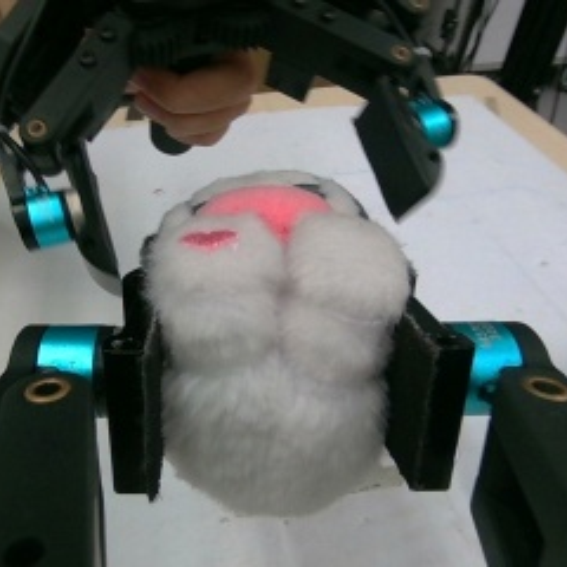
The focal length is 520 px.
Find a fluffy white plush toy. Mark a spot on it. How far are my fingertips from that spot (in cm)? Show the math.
Where the fingertips would meet: at (250, 312), depth: about 11.2 cm
Fluffy white plush toy: at (282, 289), depth: about 9.0 cm
Forward = object depth - fingertip depth = 9.0 - 11.2 = -2.2 cm
Right of the fingertips: about 0.4 cm
Down from the fingertips: about -0.5 cm
Total distance = sqrt(forward^2 + right^2 + down^2) = sqrt((-2.2)^2 + 0.4^2 + (-0.5)^2) = 2.3 cm
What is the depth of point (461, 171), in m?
0.464
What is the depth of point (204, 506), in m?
0.252
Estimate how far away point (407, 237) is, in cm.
39.9
